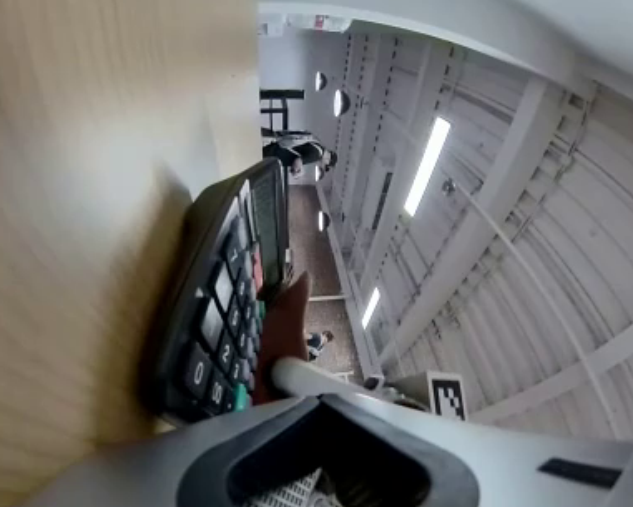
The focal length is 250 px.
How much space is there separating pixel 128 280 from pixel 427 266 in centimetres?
371.4

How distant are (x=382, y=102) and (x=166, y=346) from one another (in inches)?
195.97

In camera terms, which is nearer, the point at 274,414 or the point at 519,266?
the point at 274,414

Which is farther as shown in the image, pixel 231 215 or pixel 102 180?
pixel 231 215

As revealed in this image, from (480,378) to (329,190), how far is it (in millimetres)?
4243

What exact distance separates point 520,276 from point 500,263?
0.922ft

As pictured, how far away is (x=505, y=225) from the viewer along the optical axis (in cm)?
213.9

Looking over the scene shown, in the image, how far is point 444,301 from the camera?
10.155 feet

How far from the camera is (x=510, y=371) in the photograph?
1973mm

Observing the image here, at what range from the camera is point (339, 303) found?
15.528 ft

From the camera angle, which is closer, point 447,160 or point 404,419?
point 404,419

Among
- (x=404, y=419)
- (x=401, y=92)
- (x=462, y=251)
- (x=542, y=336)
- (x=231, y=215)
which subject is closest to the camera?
(x=404, y=419)

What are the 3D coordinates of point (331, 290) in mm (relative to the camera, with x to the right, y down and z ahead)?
(295, 708, 4784)

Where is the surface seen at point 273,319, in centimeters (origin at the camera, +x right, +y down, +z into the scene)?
(-3.3, 5.1, 18.5)

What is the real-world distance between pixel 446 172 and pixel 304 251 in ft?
9.508

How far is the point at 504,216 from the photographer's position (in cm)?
209.7

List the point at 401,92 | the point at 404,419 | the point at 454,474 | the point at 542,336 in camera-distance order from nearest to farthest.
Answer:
the point at 454,474, the point at 404,419, the point at 542,336, the point at 401,92

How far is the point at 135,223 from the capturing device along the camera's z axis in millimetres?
70

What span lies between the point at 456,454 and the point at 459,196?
10.445 feet

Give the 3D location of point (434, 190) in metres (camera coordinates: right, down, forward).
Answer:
(1.586, -0.867, 3.160)

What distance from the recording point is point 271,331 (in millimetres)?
181

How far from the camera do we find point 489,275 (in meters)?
2.385

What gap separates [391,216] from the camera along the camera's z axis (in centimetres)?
406.5
